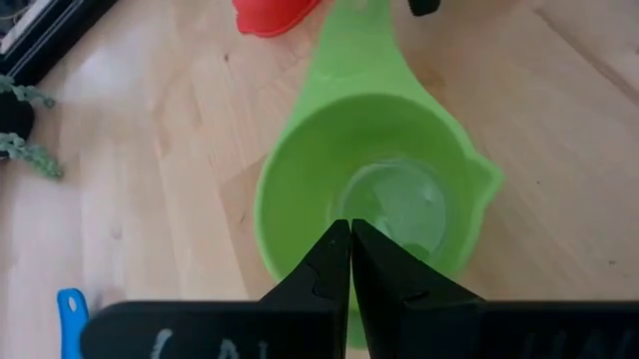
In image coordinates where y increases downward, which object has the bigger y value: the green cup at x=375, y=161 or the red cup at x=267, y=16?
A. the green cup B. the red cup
A
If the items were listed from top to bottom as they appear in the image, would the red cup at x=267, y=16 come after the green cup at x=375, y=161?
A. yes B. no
B
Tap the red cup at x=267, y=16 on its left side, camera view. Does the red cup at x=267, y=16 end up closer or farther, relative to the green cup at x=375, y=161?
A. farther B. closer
B
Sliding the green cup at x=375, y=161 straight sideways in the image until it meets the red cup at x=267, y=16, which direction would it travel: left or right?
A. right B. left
B
